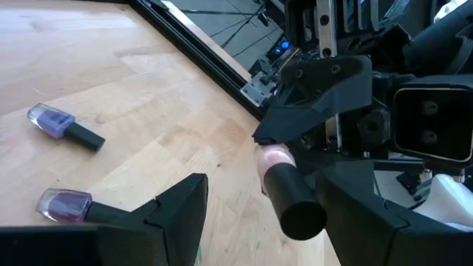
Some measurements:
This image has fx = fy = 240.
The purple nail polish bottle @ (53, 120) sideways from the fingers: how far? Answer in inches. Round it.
left 7
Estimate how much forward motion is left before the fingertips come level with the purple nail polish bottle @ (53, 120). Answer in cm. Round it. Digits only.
10
